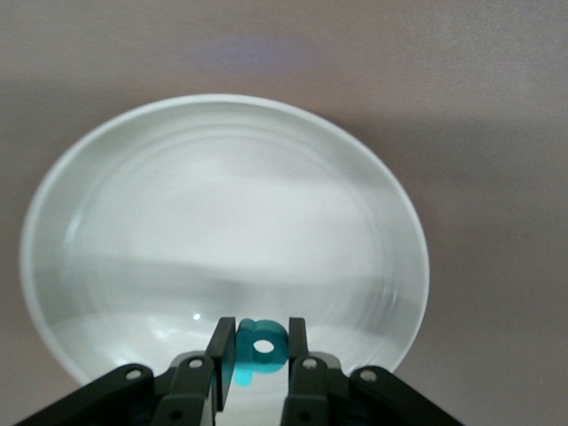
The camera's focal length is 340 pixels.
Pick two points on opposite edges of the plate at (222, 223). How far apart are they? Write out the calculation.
Real span ~ 18.2 cm
Edge pixels: (21, 244), (421, 227)
Span in the image = sqrt((421 - 21)**2 + (244 - 227)**2) = 400 px
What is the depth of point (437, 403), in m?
0.229
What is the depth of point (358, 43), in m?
0.150
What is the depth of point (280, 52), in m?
0.151
